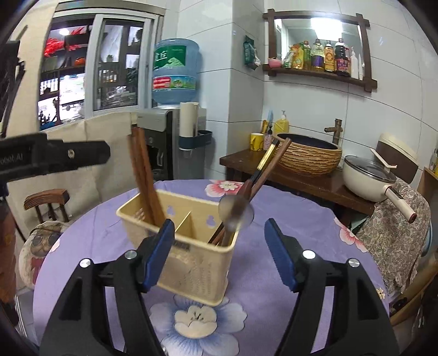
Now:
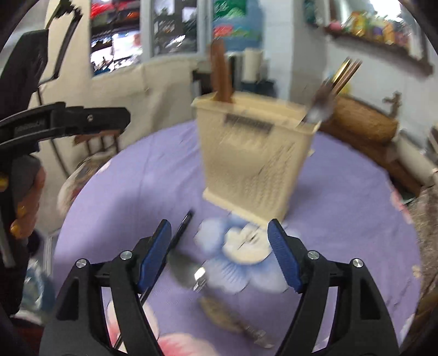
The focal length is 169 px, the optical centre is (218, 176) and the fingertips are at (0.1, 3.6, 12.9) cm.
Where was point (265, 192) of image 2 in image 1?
[198, 283]
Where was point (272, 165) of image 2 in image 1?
[198, 269]
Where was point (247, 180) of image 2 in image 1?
[181, 276]
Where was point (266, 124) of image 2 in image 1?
[184, 244]
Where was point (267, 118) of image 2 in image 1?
[184, 239]
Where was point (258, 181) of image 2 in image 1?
[190, 277]
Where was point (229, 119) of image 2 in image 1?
[151, 234]
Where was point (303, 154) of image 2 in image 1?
[223, 264]
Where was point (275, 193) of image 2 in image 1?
[208, 285]
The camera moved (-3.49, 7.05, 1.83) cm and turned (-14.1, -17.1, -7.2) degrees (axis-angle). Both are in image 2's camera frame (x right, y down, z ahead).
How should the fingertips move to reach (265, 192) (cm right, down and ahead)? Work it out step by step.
In image 1: (198, 283)
Lens distortion: too large to triangulate
Estimated depth ~ 19.3 cm
Right of the camera = (x - centre x) * depth / focal length = (265 - 218) * 19.3 / 169 = 5.4 cm
Down from the camera = (y - centre y) * depth / focal length = (192 - 176) * 19.3 / 169 = 1.8 cm
Offset = (right, down, depth) - fingertips = (5.4, 1.8, 19.3) - (0.1, 3.6, 12.9) = (5.3, -1.8, 6.4) cm
Between the fingers? no
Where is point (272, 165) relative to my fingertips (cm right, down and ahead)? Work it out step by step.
In image 1: (198, 269)
Lens distortion: too large to triangulate
Estimated depth ~ 16.5 cm
Right of the camera ~ 5.5 cm
Down from the camera ~ -1.2 cm
Offset = (right, down, depth) - fingertips = (5.5, -1.2, 16.5) - (0.1, 3.6, 12.9) = (5.4, -4.8, 3.6) cm
Between the fingers? no
